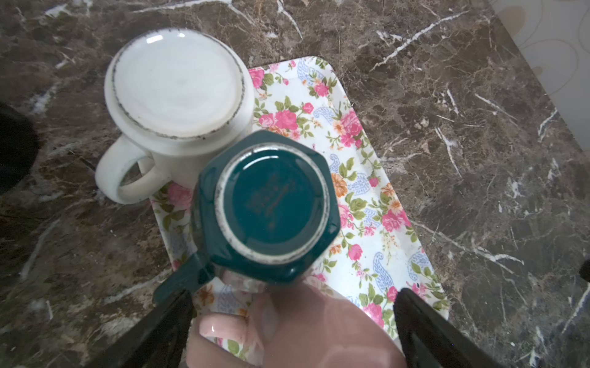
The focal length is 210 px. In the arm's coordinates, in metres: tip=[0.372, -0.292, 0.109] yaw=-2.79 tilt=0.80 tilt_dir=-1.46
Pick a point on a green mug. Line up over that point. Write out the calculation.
Green mug: at (265, 208)
Where the gripper would land: (264, 279)
Offset right in the picture ~ -0.015 m
Offset up in the picture ~ 0.037 m
Picture right, in the arm's axes = (cos(yaw), sin(yaw)) = (cos(-2.79), sin(-2.79)) = (-0.939, -0.344)
Picture up, in the arm's axes = (-sin(yaw), cos(yaw)) = (0.344, -0.939)
Move = offset right * picture right + offset up * picture up = -0.015 * (-0.939, -0.344) + 0.037 * (0.344, -0.939) = (0.027, -0.030) m
Target = tip + move = (0.372, -0.292) + (0.027, -0.030) = (0.399, -0.322) m
Distance to move = sqrt(0.027**2 + (-0.030)**2) = 0.040 m
Lined up to begin with (within 0.02 m)? 0.040 >= 0.02, so no
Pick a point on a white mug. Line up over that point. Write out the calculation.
White mug: at (179, 88)
Where the gripper would land: (264, 279)
Offset right in the picture ~ -0.064 m
Offset up in the picture ~ 0.105 m
Picture right, in the arm's axes = (cos(yaw), sin(yaw)) = (cos(-2.79), sin(-2.79)) = (-0.939, -0.344)
Picture up, in the arm's axes = (-sin(yaw), cos(yaw)) = (0.344, -0.939)
Move = offset right * picture right + offset up * picture up = -0.064 * (-0.939, -0.344) + 0.105 * (0.344, -0.939) = (0.096, -0.077) m
Target = tip + move = (0.372, -0.292) + (0.096, -0.077) = (0.468, -0.369) m
Distance to move = sqrt(0.096**2 + (-0.077)**2) = 0.123 m
Lined up to begin with (within 0.02 m)? 0.123 >= 0.02, so no
